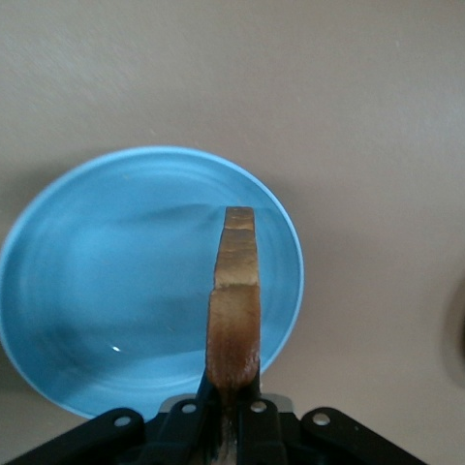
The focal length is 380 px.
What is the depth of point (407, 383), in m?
0.40
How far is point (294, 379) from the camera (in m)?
0.34
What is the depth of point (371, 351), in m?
0.37
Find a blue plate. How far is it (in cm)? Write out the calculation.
Pixel: (105, 270)
Edge pixels: (0, 339), (289, 218)
Apparent size = sqrt((289 - 0)^2 + (339 - 218)^2) = 313 px
Actual size: about 19.8 cm
Distance = focal length * actual size / apparent size = 380 * 19.8 / 313 = 24.0 cm
